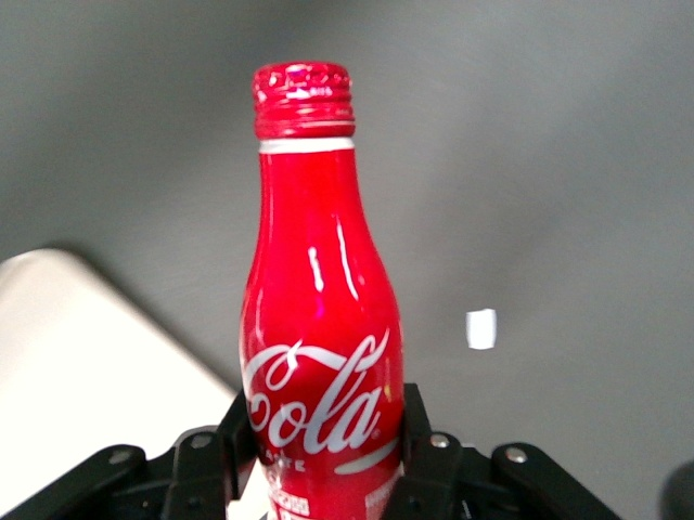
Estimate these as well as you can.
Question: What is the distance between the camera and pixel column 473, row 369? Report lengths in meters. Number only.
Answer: 0.305

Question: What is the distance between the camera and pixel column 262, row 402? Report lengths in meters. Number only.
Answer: 0.107

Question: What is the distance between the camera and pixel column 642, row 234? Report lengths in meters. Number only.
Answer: 0.283

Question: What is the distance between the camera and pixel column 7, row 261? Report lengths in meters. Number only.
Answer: 0.303

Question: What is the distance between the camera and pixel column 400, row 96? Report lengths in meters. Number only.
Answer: 0.273

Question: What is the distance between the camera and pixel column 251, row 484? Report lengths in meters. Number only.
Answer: 0.327

